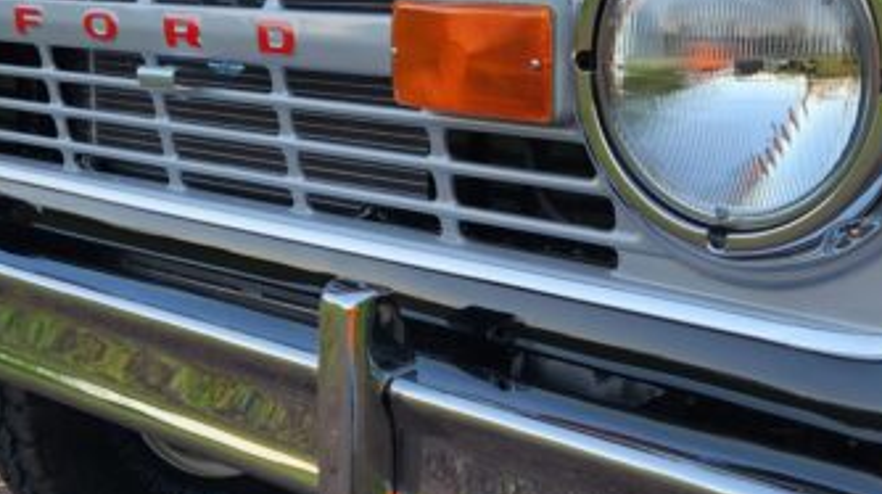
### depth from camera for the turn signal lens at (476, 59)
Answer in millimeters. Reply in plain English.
From where the picture was taken, the turn signal lens at (476, 59) is about 1274 mm away.

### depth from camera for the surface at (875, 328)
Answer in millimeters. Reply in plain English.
From where the picture was taken, the surface at (875, 328) is about 1169 mm away.

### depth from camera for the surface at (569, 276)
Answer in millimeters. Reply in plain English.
From where the picture was taken, the surface at (569, 276) is about 1299 mm away.

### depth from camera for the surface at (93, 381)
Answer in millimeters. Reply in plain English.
From where the picture was taken, the surface at (93, 381) is about 1557 mm away.

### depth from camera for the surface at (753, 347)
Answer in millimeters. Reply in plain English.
From where the picture was taken, the surface at (753, 347) is about 1208 mm away.

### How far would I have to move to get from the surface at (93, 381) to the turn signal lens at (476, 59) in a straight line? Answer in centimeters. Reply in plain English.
Measured point to point, the surface at (93, 381) and the turn signal lens at (476, 59) are 49.5 cm apart.

